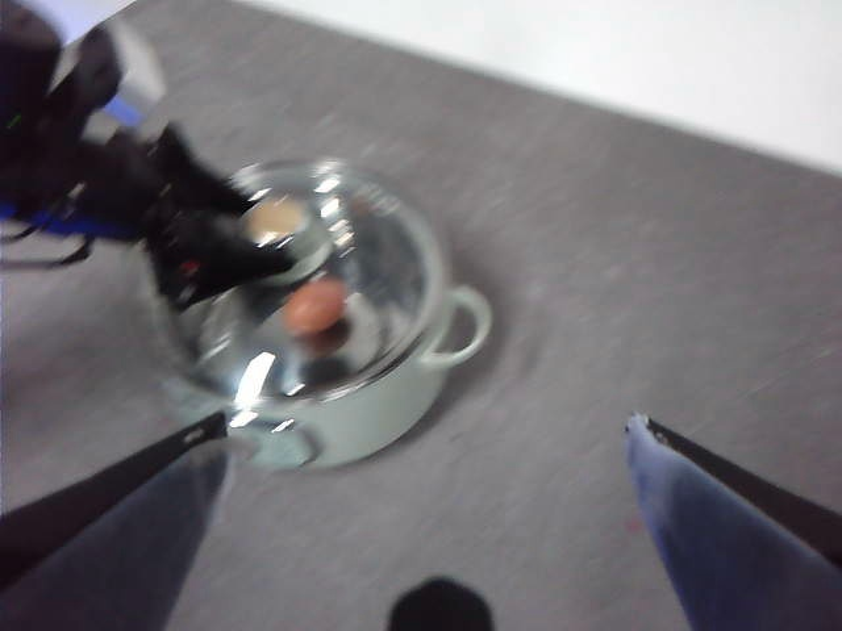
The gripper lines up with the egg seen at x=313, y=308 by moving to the left.
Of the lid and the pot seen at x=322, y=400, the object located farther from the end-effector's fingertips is the lid.
